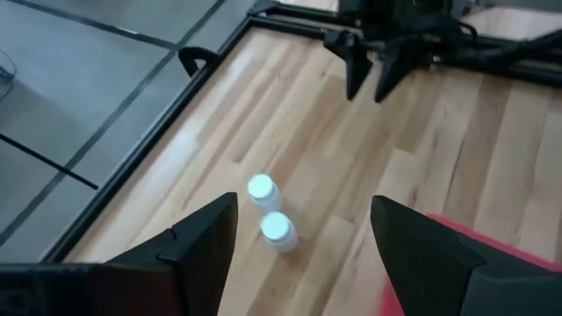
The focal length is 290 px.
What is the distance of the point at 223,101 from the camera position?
583 millimetres

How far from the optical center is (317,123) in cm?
51.3

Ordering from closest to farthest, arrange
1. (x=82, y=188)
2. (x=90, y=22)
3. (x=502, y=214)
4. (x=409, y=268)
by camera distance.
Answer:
(x=409, y=268), (x=502, y=214), (x=82, y=188), (x=90, y=22)

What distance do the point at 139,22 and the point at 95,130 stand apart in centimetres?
114.9

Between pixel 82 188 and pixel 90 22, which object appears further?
pixel 90 22

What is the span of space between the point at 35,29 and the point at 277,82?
3.402m

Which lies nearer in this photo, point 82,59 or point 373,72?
point 373,72

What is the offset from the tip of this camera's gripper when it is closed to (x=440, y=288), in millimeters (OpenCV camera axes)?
(28, 12, -41)

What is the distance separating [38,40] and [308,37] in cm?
316.8

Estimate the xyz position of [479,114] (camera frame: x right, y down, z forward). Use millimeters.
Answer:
(322, -76, 461)

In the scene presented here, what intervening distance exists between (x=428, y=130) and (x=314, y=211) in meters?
0.230

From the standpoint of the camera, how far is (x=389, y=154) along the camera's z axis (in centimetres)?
45.7

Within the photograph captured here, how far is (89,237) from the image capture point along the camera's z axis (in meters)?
0.483

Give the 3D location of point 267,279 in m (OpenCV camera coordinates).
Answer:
(-0.022, 0.166, 0.397)

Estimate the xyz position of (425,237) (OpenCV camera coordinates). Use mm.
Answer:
(37, 20, 74)

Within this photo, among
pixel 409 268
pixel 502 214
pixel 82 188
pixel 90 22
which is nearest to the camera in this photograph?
pixel 409 268

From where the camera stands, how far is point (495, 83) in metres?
0.484

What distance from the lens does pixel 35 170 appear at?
5.840 ft

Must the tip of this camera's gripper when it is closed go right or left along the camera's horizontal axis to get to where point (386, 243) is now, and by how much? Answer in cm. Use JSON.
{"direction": "right", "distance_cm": 2.4}

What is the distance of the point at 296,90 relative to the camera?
56.1cm

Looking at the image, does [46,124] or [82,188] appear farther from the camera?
[46,124]

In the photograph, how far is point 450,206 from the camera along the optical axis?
1.309 ft

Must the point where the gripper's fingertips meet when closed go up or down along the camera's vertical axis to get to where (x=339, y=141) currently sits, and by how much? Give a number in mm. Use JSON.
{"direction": "up", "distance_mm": 51}

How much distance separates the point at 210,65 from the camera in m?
0.624

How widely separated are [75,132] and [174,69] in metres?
0.786

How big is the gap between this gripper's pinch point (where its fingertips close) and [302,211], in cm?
33.2

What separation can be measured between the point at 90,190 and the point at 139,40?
1362 mm
